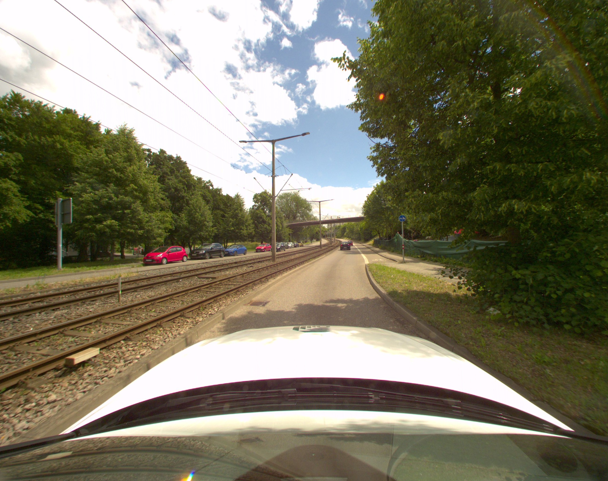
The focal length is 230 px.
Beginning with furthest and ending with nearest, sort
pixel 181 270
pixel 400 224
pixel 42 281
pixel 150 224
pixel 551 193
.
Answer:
pixel 400 224 → pixel 150 224 → pixel 181 270 → pixel 42 281 → pixel 551 193

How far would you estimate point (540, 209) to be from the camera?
3795mm

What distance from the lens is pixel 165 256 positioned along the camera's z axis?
18.4 metres

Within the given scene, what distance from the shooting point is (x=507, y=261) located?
3820 millimetres

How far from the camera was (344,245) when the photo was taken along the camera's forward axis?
37006 mm

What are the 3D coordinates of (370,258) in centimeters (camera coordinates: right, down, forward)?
(561, 148, 1914)

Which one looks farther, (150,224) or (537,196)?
(150,224)

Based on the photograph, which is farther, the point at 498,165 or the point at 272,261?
the point at 272,261

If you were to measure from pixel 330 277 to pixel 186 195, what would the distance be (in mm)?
30168

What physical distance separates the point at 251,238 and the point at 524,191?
46393mm

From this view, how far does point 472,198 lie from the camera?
3326 millimetres

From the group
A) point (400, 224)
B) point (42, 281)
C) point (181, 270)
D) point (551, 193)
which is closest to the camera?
point (551, 193)

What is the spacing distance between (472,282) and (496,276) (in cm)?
33

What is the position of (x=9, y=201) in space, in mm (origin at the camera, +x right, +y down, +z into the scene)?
(-20140, -2635, 15951)

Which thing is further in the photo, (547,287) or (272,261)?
(272,261)

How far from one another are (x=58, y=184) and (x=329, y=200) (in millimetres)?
39041

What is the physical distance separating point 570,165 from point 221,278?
33.4 feet

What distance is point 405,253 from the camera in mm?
19724

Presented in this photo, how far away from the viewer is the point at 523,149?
309 centimetres

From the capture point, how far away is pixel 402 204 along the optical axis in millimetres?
4996

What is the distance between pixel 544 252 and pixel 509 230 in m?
1.19

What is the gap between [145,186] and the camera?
18131mm

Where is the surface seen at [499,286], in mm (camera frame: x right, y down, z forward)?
(3150, 737, 3613)
